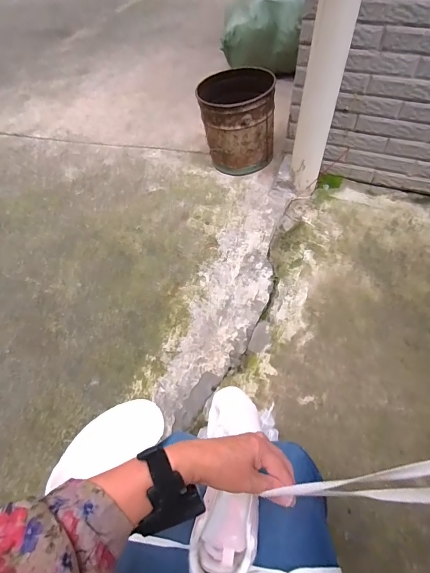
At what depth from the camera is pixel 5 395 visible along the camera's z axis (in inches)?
41.49

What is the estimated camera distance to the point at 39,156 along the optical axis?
5.891ft

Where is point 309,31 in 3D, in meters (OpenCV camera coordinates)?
(0.298, -0.809, 1.094)

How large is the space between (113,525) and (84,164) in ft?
5.75

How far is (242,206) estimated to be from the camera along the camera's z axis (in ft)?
4.68

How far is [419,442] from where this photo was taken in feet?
3.31

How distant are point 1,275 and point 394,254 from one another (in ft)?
4.89

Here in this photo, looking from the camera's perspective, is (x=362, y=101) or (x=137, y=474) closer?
(x=137, y=474)

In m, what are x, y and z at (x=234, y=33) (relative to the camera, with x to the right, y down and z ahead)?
(0.109, -1.408, 1.925)

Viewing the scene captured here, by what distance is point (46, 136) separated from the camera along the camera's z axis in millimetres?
1932

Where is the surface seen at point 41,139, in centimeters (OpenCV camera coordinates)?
(-95.6, -81.0, 190.3)

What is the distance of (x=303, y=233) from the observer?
1.32m

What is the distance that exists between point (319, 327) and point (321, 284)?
0.17 meters

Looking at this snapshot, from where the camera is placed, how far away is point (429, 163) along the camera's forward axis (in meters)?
1.30

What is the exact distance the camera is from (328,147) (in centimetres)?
138.4

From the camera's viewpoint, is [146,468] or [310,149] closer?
[146,468]

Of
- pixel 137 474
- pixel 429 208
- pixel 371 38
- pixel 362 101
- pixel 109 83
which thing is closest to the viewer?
pixel 137 474

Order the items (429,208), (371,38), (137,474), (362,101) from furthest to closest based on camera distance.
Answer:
(429,208) > (362,101) > (371,38) > (137,474)

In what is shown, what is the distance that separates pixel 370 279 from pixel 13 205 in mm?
1583

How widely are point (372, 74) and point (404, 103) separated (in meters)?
0.15

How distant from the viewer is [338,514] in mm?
827

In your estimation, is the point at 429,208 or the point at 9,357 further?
the point at 429,208

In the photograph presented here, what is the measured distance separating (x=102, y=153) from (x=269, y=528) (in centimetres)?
176.1
